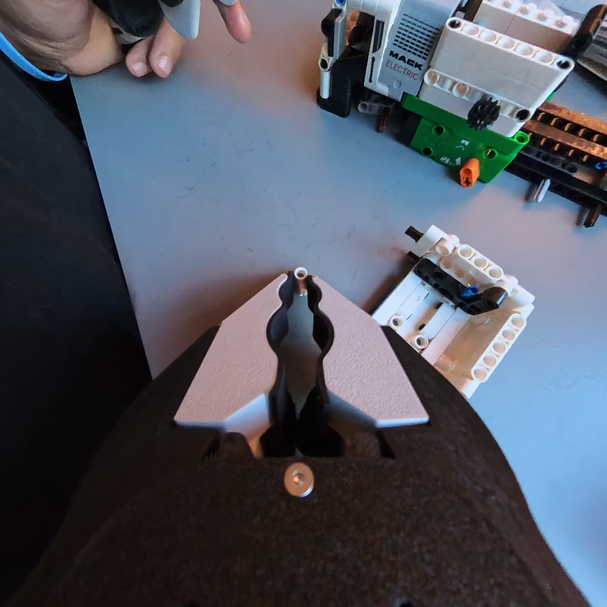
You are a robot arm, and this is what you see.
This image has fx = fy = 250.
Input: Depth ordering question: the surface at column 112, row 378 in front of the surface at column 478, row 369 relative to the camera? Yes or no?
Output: No.
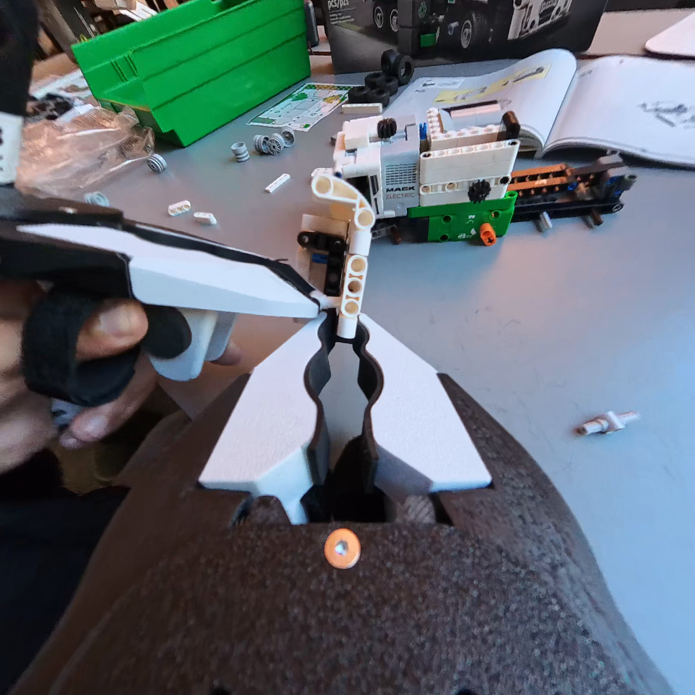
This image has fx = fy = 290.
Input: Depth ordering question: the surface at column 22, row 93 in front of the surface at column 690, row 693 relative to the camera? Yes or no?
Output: No.
